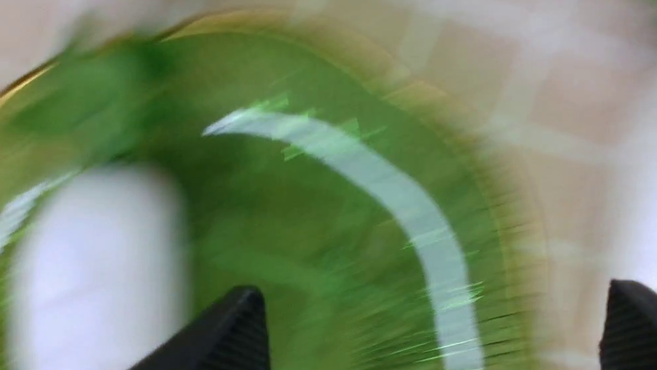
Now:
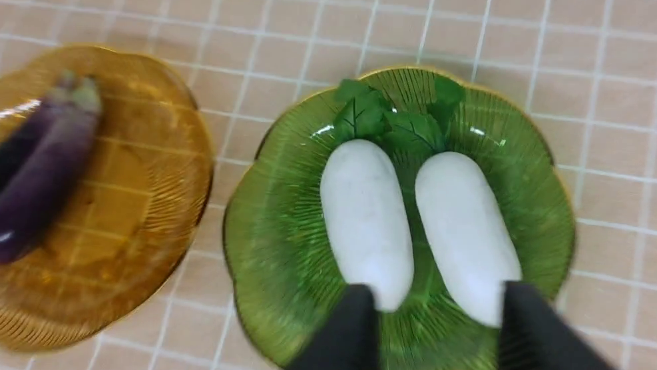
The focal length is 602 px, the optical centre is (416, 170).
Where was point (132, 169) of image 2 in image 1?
out of view
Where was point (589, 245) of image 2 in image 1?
hidden
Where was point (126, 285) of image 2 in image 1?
out of view
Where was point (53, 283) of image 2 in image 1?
out of view
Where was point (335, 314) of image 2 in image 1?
on the gripper
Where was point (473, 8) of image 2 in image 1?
out of view
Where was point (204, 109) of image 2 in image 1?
out of view
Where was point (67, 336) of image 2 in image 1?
out of view
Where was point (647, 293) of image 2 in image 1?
out of view
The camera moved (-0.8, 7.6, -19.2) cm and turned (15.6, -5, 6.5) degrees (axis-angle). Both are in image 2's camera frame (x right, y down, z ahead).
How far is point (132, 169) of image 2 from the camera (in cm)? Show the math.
In image 1: out of view, so can't triangulate
Depth by eye ≈ 44.0 cm
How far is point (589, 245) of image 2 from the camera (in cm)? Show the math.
In image 1: hidden, so can't triangulate
Depth by eye ≈ 39.2 cm
